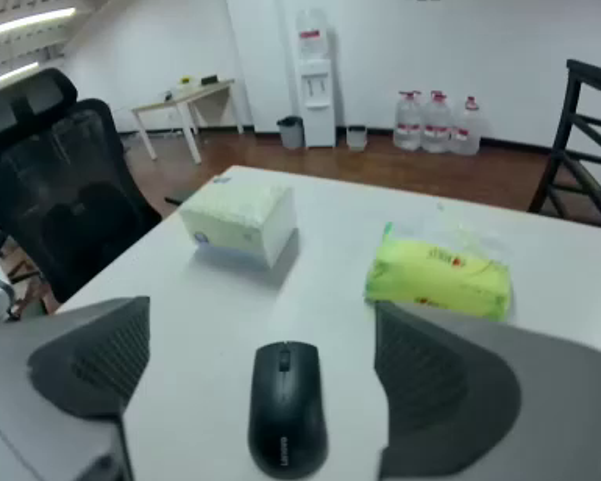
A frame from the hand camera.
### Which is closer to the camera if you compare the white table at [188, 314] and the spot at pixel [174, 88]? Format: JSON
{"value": "white table at [188, 314]"}

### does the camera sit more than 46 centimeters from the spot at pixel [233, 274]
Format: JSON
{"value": false}

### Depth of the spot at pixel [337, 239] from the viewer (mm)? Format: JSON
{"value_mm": 336}

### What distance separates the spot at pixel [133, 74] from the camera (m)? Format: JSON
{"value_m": 2.671}

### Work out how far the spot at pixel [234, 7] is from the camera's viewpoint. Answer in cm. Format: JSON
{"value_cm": 151.5}

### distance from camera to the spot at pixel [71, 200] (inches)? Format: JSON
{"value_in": 21.0}

